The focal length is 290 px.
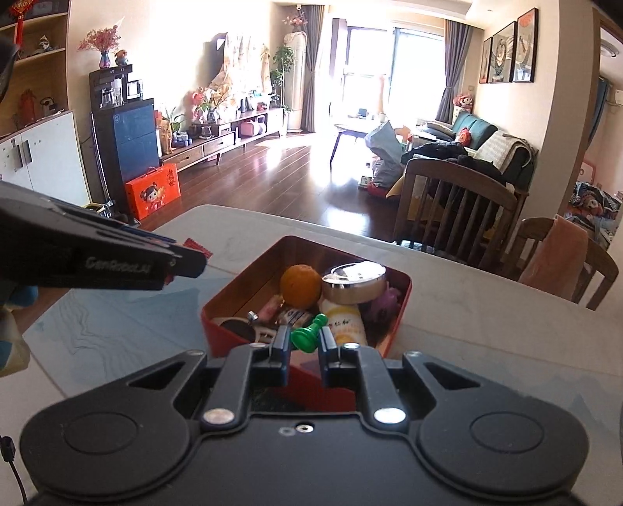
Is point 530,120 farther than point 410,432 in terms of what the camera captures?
Yes

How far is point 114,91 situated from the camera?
5.094 ft

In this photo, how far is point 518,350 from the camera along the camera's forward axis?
31.4 centimetres

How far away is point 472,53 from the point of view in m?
2.785

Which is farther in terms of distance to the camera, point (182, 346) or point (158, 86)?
point (158, 86)

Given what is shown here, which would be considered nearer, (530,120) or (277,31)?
(530,120)

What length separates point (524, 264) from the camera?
29.00 inches

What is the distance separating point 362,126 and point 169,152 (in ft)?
6.649

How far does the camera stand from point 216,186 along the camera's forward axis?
8.366ft

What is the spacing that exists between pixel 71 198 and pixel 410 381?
6.930 feet

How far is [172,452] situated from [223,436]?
0.038 ft

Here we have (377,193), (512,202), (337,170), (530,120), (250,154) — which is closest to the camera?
(512,202)

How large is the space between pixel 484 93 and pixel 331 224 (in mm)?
2896

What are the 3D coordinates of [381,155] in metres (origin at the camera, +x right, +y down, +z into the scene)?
(0.602, -0.890, 2.180)

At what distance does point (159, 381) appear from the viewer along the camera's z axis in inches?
2.86

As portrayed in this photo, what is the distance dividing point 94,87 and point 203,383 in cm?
243.3

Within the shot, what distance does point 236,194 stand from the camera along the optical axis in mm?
2427

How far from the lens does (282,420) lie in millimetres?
56

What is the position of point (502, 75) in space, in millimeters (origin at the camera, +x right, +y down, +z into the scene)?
(1948, -1891, 1911)

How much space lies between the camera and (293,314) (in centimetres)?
32.8

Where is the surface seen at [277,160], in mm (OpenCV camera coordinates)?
(-344, -1230, 3245)

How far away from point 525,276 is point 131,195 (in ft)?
7.652

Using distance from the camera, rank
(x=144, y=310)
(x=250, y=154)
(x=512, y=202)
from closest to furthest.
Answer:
1. (x=144, y=310)
2. (x=512, y=202)
3. (x=250, y=154)
